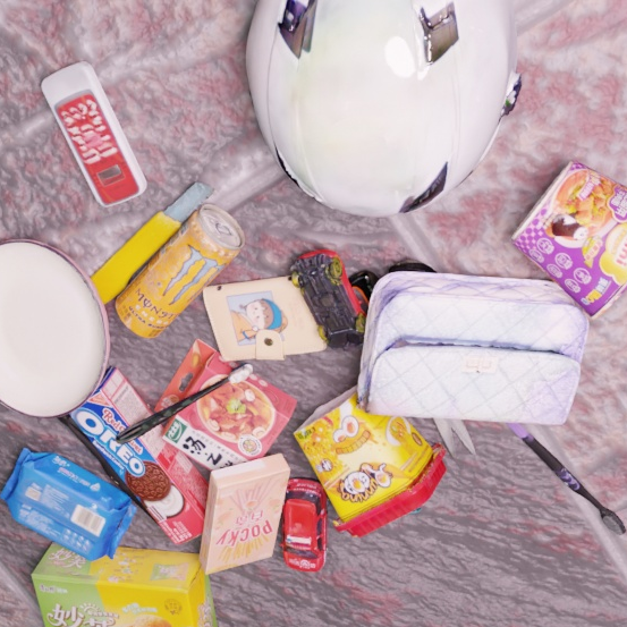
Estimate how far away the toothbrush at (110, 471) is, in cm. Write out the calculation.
Edges: (62, 415), (147, 515)
Physical size parallel to the image plane ≈ 15.2 cm
Apparent size = √((147 - 62)² + (515 - 415)²) = 131 px
Focal length ≈ 1040 px
Distance = focal length · physical size / apparent size = 1040 · 15.2 / 131 = 120.7 cm
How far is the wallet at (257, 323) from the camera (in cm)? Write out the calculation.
Edges: (208, 318), (315, 319)
Physical size parallel to the image plane ≈ 10.8 cm
Apparent size = √((315 - 208)² + (319 - 318)²) = 107 px
Distance = focal length · physical size / apparent size = 1040 · 10.8 / 107 = 105.0 cm
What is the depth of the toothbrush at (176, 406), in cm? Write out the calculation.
Edges: (117, 441), (252, 367)
Physical size parallel to the image plane ≈ 15.9 cm
Apparent size = √((252 - 117)² + (441 - 367)²) = 154 px
Distance = focal length · physical size / apparent size = 1040 · 15.9 / 154 = 107.4 cm
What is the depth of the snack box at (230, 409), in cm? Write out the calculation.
Edges: (169, 383), (271, 447)
Physical size parallel to the image plane ≈ 12.9 cm
Apparent size = √((271 - 169)² + (447 - 383)²) = 120 px
Distance = focal length · physical size / apparent size = 1040 · 12.9 / 120 = 111.8 cm
